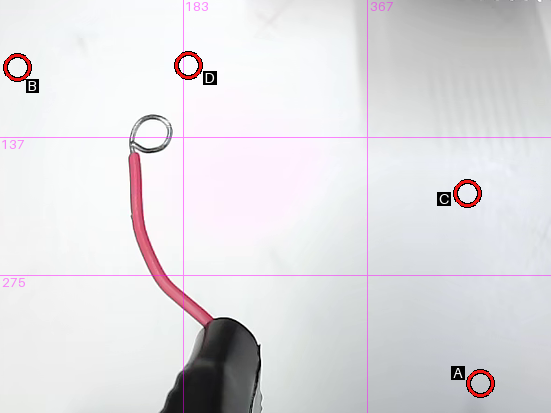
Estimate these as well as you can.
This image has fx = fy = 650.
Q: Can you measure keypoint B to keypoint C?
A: Approximately 23.0 cm.
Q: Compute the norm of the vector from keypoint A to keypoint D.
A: Approximately 18.5 cm.
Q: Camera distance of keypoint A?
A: Approximately 21.9 cm.
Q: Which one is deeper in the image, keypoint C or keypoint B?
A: Keypoint B.
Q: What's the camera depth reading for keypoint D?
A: Approximately 28.1 cm.
